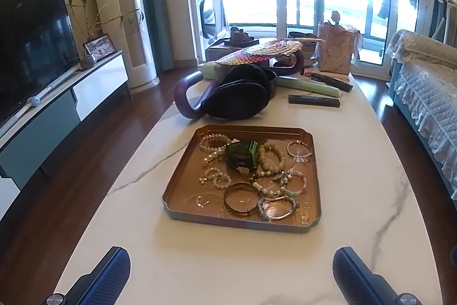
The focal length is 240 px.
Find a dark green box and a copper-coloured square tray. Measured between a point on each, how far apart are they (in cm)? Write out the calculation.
Dark green box: pixel (241, 155), depth ≈ 42.8 cm
Copper-coloured square tray: pixel (182, 192), depth ≈ 41.3 cm
Offset across the image ≈ 12.2 cm
Depth offset = 42.8 - 41.3 = 1.5 cm
Total distance = √(offset across the image² + depth offset²) = √(12.2² + 1.5²) = 12.3 cm
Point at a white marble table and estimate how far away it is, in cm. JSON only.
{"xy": [229, 284], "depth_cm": 29.0}
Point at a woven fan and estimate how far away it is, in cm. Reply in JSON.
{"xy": [261, 53], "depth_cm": 59.2}
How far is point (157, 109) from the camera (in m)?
1.54
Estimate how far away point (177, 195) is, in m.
0.41
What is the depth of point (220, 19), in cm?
279.9
